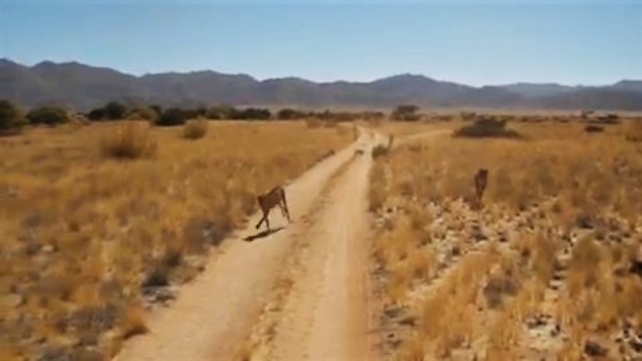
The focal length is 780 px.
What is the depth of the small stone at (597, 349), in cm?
1112.1
